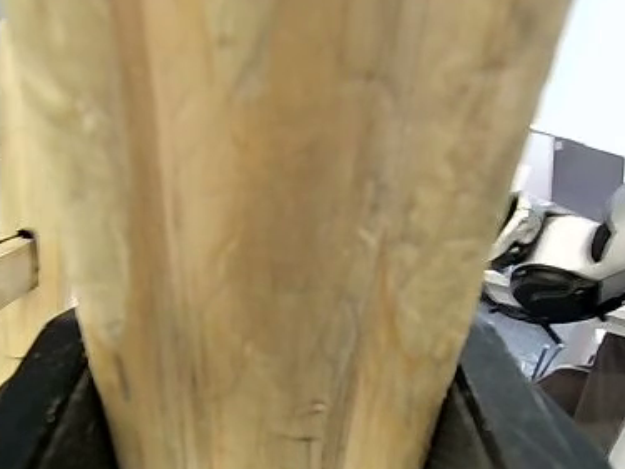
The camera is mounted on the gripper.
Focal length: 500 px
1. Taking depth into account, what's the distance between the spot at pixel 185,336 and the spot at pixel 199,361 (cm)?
approx 0.4 centimeters
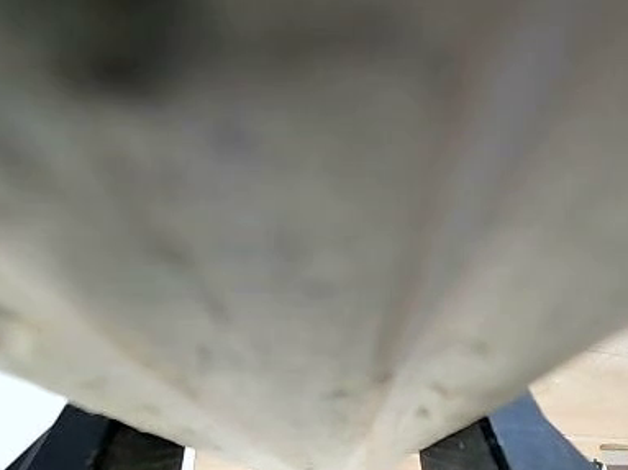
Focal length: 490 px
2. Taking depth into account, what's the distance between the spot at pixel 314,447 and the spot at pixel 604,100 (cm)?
approx 5.8 centimeters
